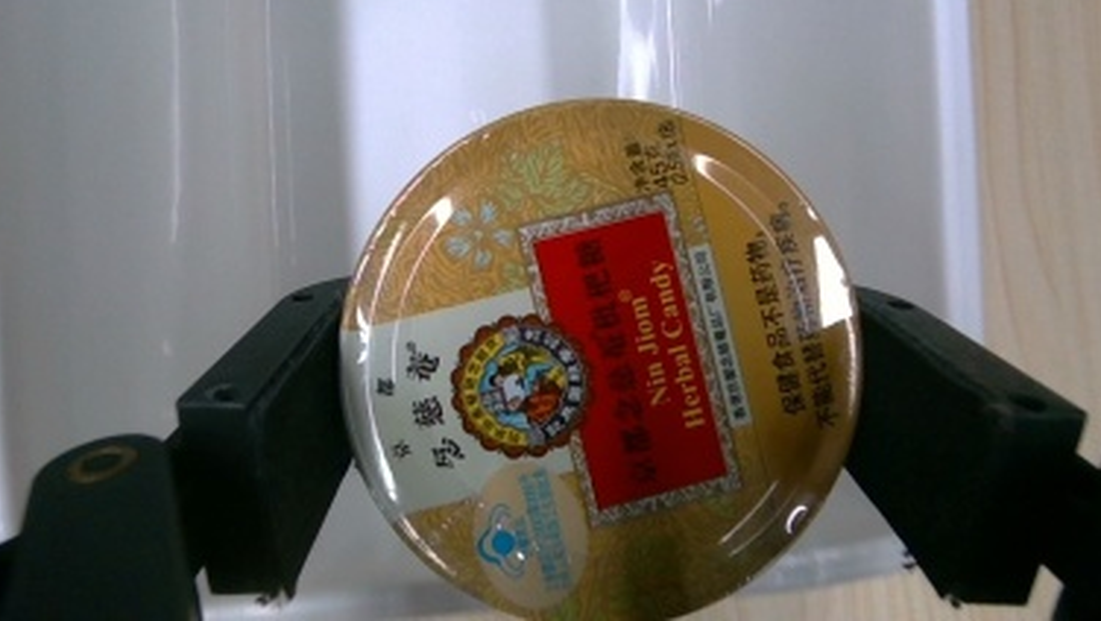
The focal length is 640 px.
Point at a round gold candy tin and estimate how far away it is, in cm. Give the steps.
Pixel: (601, 338)
Edge pixels: (344, 358), (859, 358)
Apparent size = 859 − 344 = 515 px
Real size ≈ 5.7 cm
Distance from the camera = focal length × real size ÷ apparent size = 640 × 5.7 ÷ 515 = 7.1 cm
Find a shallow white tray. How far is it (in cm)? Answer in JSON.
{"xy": [215, 74], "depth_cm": 23.0}
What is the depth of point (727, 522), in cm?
6.8
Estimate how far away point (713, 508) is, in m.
0.068
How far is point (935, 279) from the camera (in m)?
0.260
